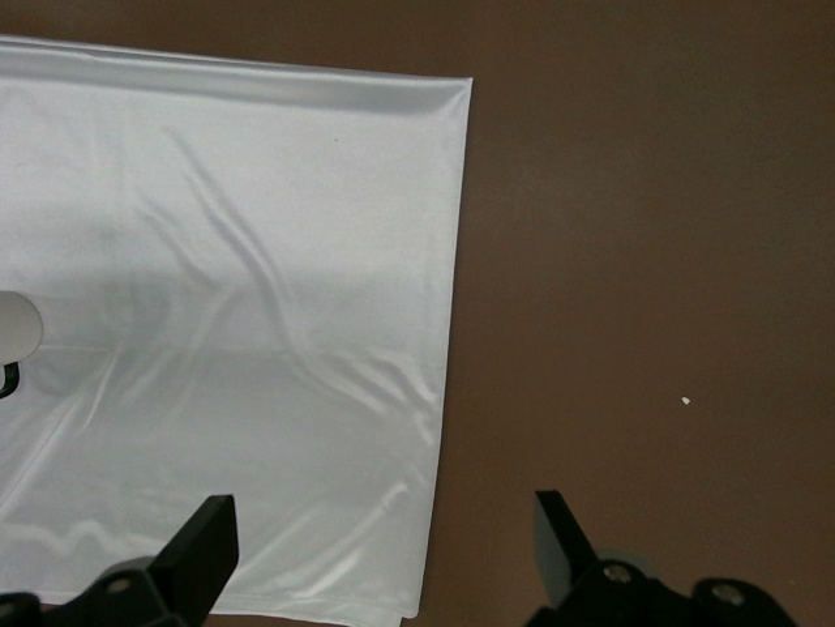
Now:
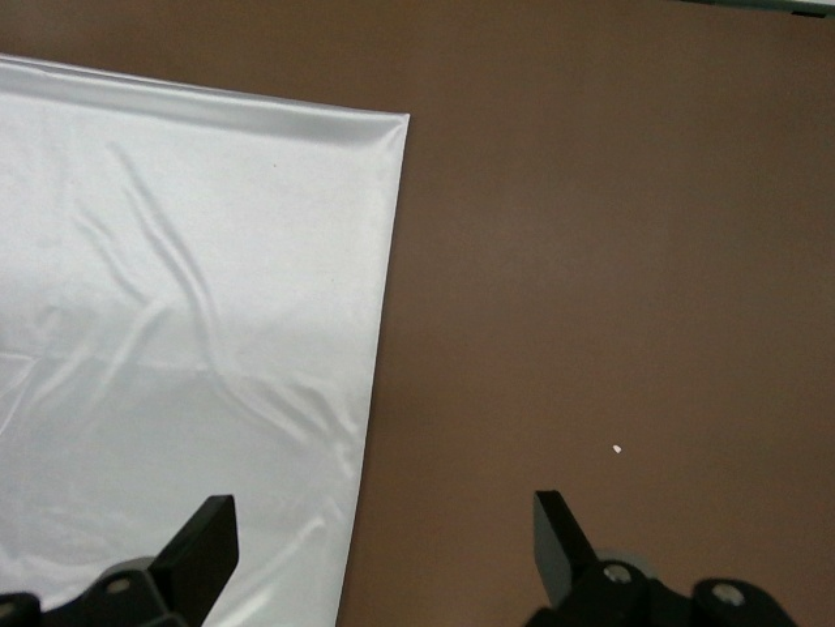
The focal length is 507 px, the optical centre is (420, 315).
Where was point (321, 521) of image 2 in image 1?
[404, 487]
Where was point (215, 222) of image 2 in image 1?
[280, 203]
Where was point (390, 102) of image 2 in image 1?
[452, 67]
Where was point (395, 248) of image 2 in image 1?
[464, 218]
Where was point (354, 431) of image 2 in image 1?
[432, 400]
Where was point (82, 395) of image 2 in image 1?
[162, 382]
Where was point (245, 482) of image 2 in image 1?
[328, 455]
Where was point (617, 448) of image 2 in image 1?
[686, 400]
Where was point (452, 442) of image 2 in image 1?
[526, 404]
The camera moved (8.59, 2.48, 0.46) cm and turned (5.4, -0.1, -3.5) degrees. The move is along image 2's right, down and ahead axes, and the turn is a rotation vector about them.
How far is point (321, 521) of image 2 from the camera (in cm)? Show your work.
Match in image 1: (404, 487)
Lens distortion: small
Without the rotation = (404, 487) rotated by (-5.4, 0.1, 3.5) degrees = (392, 541)
Disparity in x = 392 − 321 = 71 px
Pixels from centre = 392 − 420 = -28 px
Depth = (focal length × move right − pixels from centre × move ahead) / disparity = (507 × 8.59 − (-28) × 0.46) / 71 = (4355.13 − (-12.88)) / 71 = 4368.01 / 71 = 61.5 cm
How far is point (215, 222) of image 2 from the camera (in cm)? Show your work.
Match in image 1: (280, 203)
Lens distortion: small
Without the rotation = (280, 203) rotated by (-5.4, 0.1, 3.5) degrees = (289, 244)
Disparity in x = 289 − 215 = 74 px
Pixels from centre = 289 − 420 = -131 px
Depth = (focal length × move right − pixels from centre × move ahead) / disparity = (507 × 8.59 − (-131) × 0.46) / 74 = (4355.13 − (-60.26)) / 74 = 4415.39 / 74 = 59.7 cm
